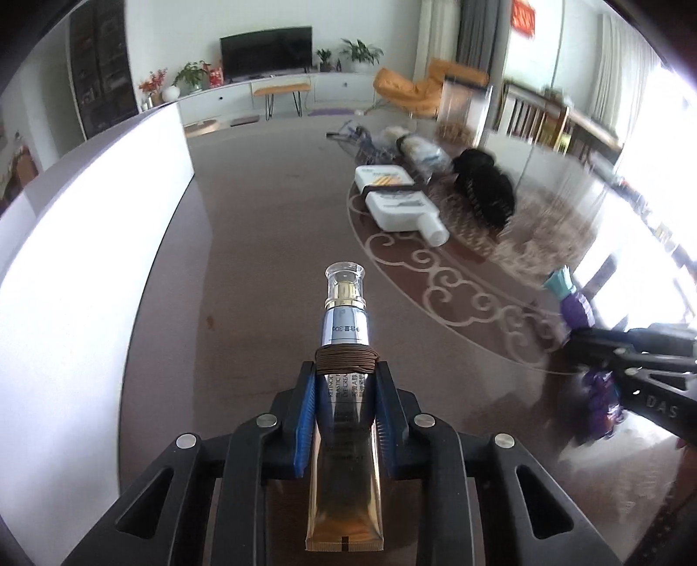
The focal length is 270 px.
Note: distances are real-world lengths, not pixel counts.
Input: For the log: distance between point (x=486, y=98) and point (x=441, y=332)?
Output: 424 mm.
Input: depth from camera for point (x=325, y=86)
Output: 1929 mm.
Input: Compute the norm of the vector from point (x=310, y=102) to point (x=325, y=86).
Output: 225 mm.
